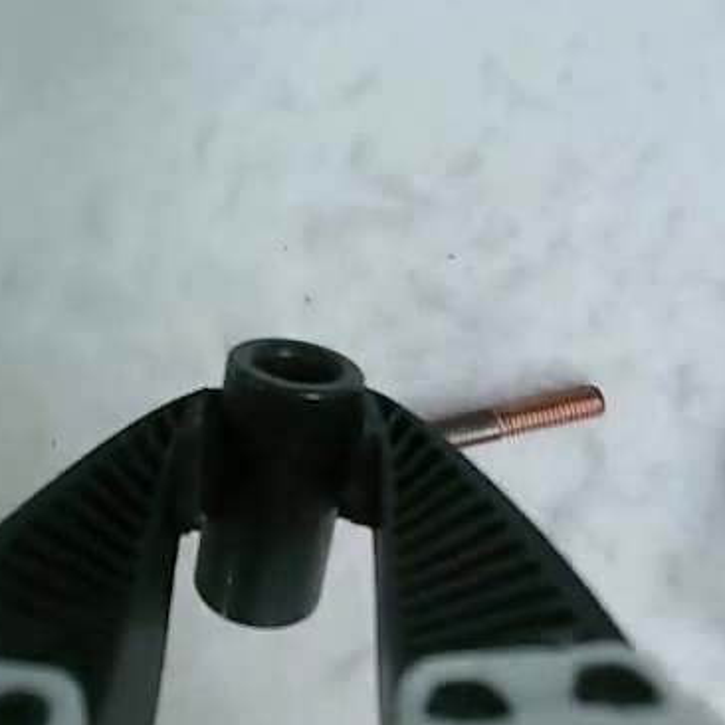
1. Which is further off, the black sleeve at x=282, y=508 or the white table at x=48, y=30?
the white table
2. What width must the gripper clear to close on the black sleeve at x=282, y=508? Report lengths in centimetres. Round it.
2 centimetres
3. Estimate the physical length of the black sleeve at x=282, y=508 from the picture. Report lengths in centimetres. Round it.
4 centimetres
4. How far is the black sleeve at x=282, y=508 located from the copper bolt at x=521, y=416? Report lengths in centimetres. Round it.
13 centimetres
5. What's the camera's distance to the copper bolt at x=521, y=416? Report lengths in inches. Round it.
9 inches
